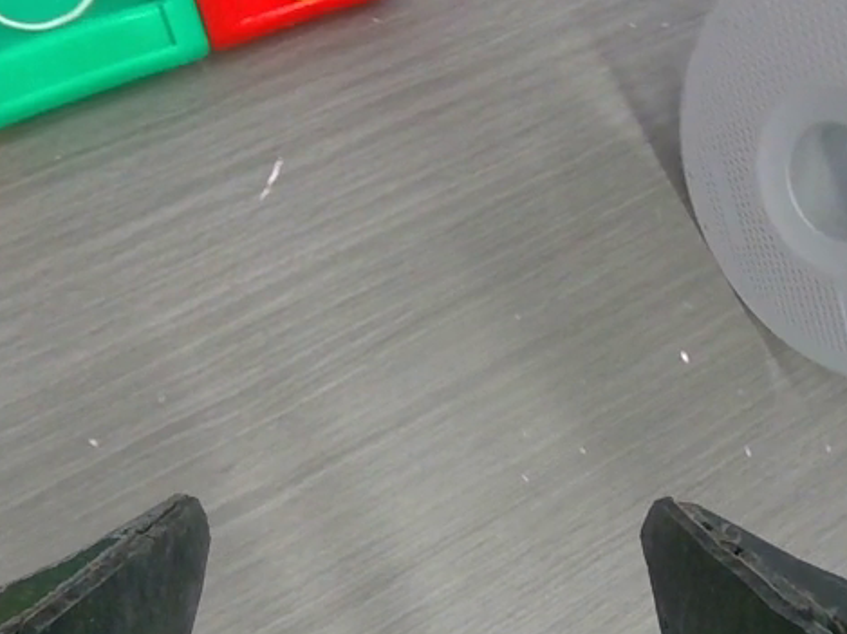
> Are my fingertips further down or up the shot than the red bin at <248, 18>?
Down.
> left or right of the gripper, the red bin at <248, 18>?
Left.
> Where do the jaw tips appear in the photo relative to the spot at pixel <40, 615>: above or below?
Above.
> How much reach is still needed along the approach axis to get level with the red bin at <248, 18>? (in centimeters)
31.3 cm.
